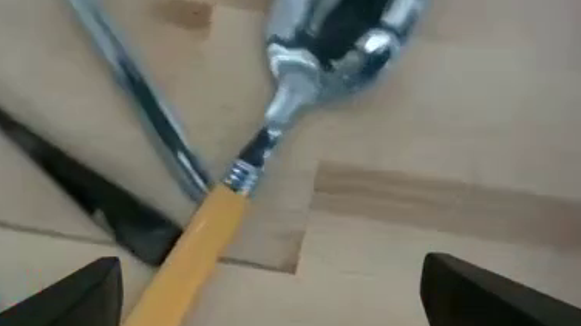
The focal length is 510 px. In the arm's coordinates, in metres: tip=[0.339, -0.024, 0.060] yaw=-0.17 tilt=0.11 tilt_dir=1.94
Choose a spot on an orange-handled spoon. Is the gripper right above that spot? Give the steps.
Orange-handled spoon: pixel (210, 234)
Going straight down, the gripper lands at: (279, 198)
Gap right in the image: about -0.024 m
Gap up in the image: about -0.010 m
Image right, in the arm's axes = (cos(yaw), sin(yaw)) = (cos(-0.17), sin(-0.17)) = (0.986, -0.169)
Image up, in the arm's axes = (-sin(yaw), cos(yaw)) = (0.169, 0.986)
Move = gap right * image right + gap up * image up = -0.024 * (0.986, -0.169) + (-0.010) * (0.169, 0.986) = (-0.025, -0.006) m
Goal = tip + move = (0.339, -0.024) + (-0.025, -0.006) = (0.314, -0.030) m
Length of the move = sqrt((-0.025)^2 + (-0.006)^2) = 0.026 m
Lined up (within 0.02 m)? 0.026 >= 0.02, so no
